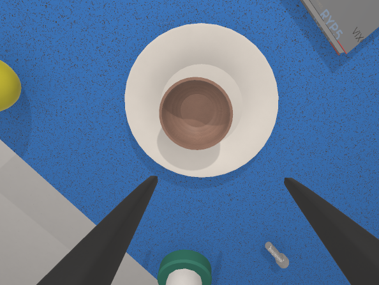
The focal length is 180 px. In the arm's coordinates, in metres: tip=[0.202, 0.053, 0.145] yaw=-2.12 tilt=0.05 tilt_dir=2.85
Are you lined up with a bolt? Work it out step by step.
Bolt: pixel (277, 255)
Going straight down, the gripper lands at: (214, 138)
Error right in the image ≈ 0.102 m
Error up in the image ≈ -0.191 m
Image right, in the arm's axes = (cos(yaw), sin(yaw)) = (cos(-2.12), sin(-2.12)) = (-0.522, -0.853)
Image up, in the arm's axes = (-sin(yaw), cos(yaw)) = (0.853, -0.522)
Move = error right × image right + error up × image up = 0.102 × (-0.522, -0.853) + (-0.191) × (0.853, -0.522) = (-0.216, 0.013) m
New position = tip + move = (0.202, 0.053) + (-0.216, 0.013) = (-0.014, 0.066) m
Distance to move = √((-0.216)² + 0.013²) = 0.216 m
Lined up (within 0.02 m)? 0.216 ≥ 0.02, so no
